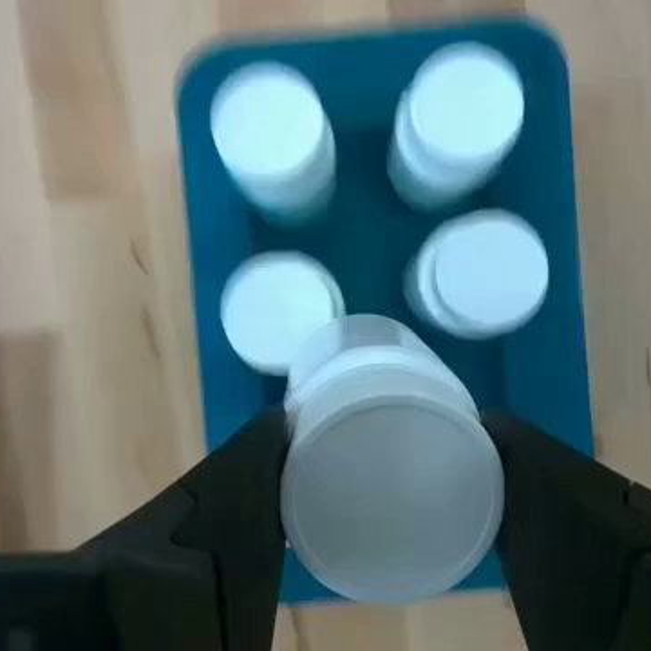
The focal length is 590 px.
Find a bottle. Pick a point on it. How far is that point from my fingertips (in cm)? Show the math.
Where the fingertips would meet: pixel (386, 434), depth ≈ 11.0 cm
Bottle: pixel (462, 102), depth ≈ 18.1 cm
Ahead = object depth - fingertip depth = 18.1 - 11.0 = 7.1 cm
Right of the fingertips ≈ 3.0 cm
Down from the fingertips ≈ -9.0 cm
Straight-line distance = √(ahead² + right² + down²) = √(7.1² + 3.0² + (-9.0)²) = 11.8 cm
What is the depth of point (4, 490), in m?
0.26
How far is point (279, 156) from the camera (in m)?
0.18
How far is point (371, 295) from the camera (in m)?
0.26
